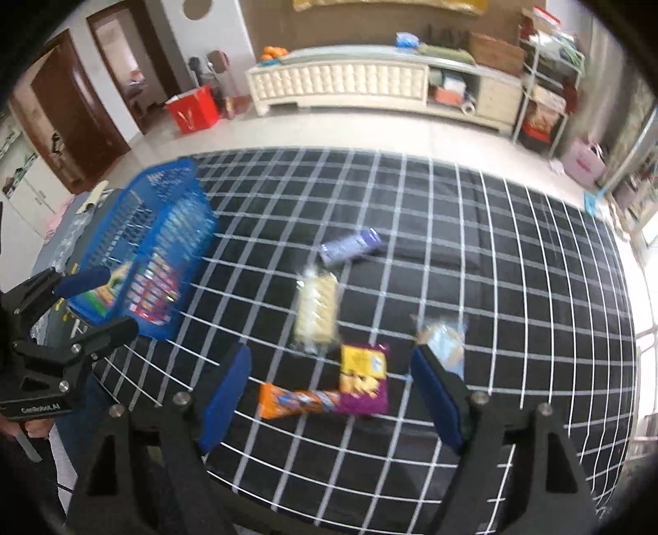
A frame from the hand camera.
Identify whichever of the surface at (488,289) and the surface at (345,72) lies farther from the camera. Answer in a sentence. As for the surface at (488,289) and the surface at (345,72), the farther away is the surface at (345,72).
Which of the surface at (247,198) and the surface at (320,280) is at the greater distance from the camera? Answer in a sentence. Of the two, the surface at (247,198) and the surface at (320,280), the farther is the surface at (247,198).
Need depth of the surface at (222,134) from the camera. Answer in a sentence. Relative to the camera, the surface at (222,134) sits at a depth of 143.8cm.
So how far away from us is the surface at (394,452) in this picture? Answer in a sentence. Measured from the camera, the surface at (394,452) is 20.7cm away.
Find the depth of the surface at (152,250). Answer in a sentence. By my estimate, the surface at (152,250) is 23.8cm from the camera.
